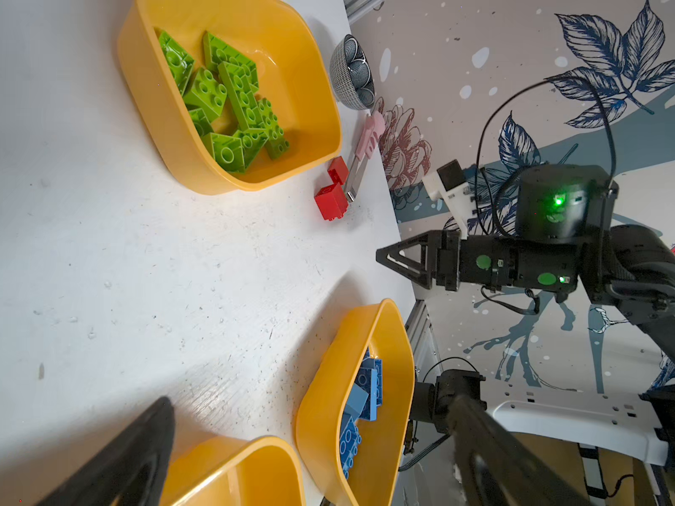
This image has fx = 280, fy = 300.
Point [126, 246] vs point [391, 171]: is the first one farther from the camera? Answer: nope
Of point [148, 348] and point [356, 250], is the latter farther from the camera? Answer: yep
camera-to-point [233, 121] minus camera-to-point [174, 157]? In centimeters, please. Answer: Point [233, 121] sits 8.3cm further back.
